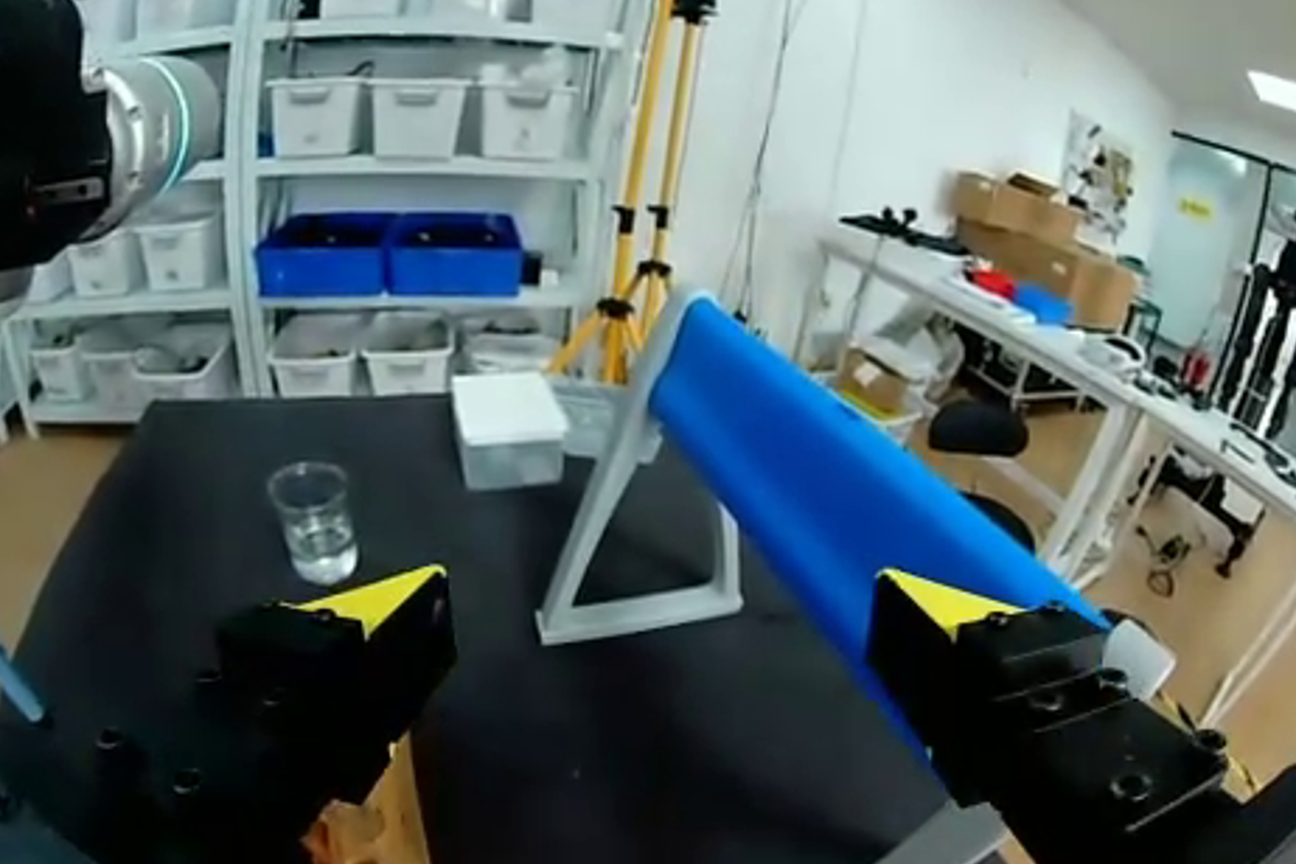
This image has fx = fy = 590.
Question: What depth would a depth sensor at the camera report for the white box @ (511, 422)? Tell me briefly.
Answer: That's 0.569 metres.

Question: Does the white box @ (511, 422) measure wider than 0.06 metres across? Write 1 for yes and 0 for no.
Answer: 1

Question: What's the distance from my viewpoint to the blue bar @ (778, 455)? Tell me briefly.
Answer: It's about 0.235 metres away.

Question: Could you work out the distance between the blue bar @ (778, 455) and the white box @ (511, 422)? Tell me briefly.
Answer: They're about 0.388 metres apart.

